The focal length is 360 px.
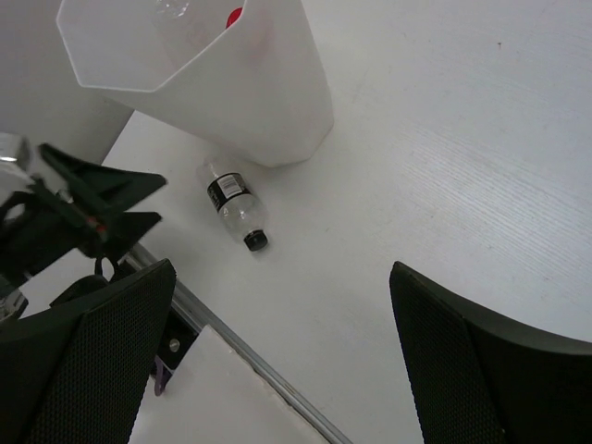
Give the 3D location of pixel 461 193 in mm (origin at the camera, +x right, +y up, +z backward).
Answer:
(207, 43, -454)

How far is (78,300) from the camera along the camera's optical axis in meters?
0.099

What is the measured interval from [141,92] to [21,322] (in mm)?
244

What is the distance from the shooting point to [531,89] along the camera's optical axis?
0.441m

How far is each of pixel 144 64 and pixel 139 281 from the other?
13.98 inches

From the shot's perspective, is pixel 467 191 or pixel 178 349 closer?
pixel 467 191

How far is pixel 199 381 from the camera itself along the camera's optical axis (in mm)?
537

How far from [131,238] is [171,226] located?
0.521 feet

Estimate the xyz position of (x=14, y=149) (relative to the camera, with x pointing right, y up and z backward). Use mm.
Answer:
(-293, 81, -372)

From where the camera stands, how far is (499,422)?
0.229ft

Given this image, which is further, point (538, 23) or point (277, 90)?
point (538, 23)

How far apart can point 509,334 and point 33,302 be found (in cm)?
84.0

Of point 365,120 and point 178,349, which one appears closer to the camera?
point 365,120

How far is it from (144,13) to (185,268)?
356 mm

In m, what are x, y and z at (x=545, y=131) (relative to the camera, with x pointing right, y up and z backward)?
(0.299, 0.115, -0.430)

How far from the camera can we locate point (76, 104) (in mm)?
645

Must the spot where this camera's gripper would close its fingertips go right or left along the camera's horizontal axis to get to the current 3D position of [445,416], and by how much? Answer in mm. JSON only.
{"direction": "right", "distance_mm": 45}

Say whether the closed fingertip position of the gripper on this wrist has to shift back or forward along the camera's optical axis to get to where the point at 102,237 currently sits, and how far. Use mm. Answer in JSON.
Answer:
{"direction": "forward", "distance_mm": 225}

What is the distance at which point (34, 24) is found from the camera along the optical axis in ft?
1.744

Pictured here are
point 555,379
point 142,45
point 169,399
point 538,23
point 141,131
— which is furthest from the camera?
point 141,131

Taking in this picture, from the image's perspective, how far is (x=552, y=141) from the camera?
42.5 centimetres

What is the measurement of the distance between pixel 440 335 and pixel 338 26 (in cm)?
57.0

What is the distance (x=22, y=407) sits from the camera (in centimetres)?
6.9

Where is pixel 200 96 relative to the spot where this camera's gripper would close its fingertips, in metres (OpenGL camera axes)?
(-0.073, 0.125, -0.150)

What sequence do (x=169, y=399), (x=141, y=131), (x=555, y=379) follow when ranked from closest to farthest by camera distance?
(x=555, y=379)
(x=169, y=399)
(x=141, y=131)

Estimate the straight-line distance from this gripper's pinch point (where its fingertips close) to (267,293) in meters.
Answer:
0.385

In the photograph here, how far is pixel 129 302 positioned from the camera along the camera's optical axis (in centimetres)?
11.1
